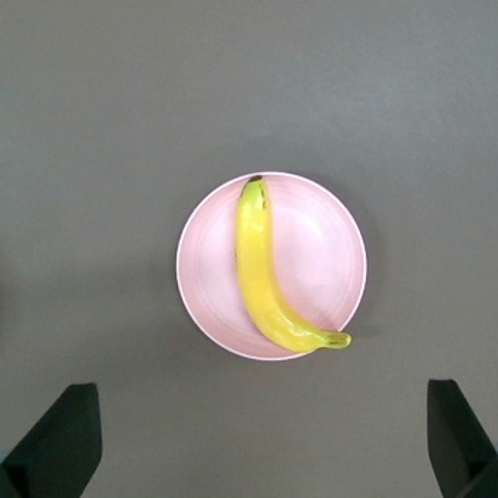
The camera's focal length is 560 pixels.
- How far away from the fingertips is the banana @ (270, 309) in inches?
- 15.8 inches
- How far away from the fingertips is the pink plate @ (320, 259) in inches?
- 17.0 inches
